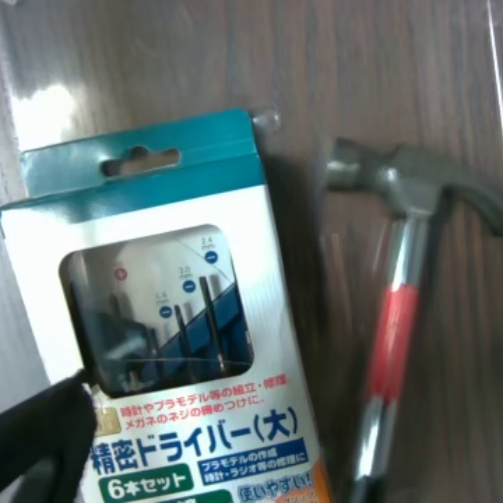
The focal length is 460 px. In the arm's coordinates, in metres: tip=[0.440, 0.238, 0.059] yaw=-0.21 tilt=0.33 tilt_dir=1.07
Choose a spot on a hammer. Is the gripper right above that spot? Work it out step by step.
Hammer: pixel (411, 176)
Going straight down, the gripper lands at: (289, 348)
Error right in the image ≈ 0.044 m
Error up in the image ≈ 0.053 m
Image right, in the arm's axes = (cos(yaw), sin(yaw)) = (cos(-0.21), sin(-0.21)) = (0.978, -0.208)
Image up, in the arm's axes = (-sin(yaw), cos(yaw)) = (0.208, 0.978)
Move = error right · image right + error up · image up = 0.044 · (0.978, -0.208) + 0.053 · (0.208, 0.978) = (0.054, 0.043) m
Goal = tip + move = (0.440, 0.238) + (0.054, 0.043) = (0.494, 0.281) m
Length of the move = √(0.054² + 0.043²) = 0.069 m
Lined up (within 0.02 m)? 0.069 ≥ 0.02, so no
